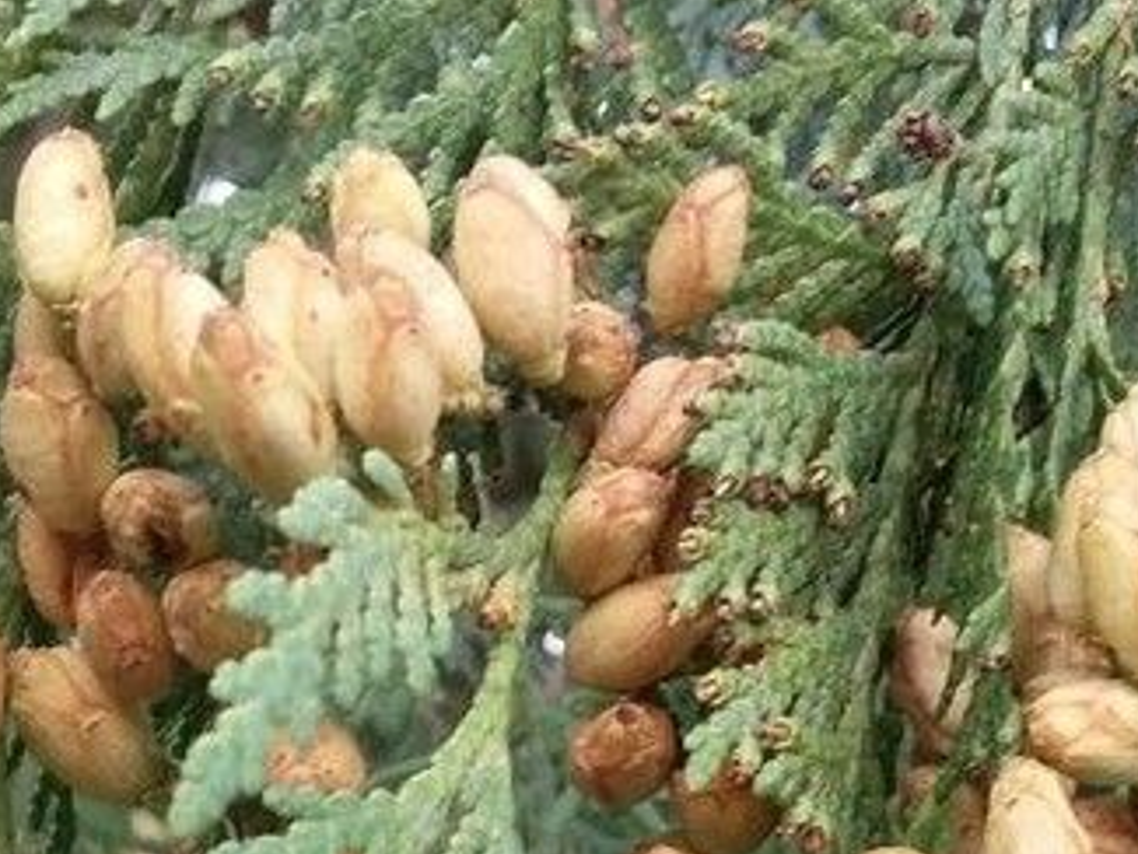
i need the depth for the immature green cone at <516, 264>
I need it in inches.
7.4 inches.
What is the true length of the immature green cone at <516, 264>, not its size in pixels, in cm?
1.0 centimeters.
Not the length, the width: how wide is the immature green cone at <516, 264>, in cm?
0.5 centimeters.
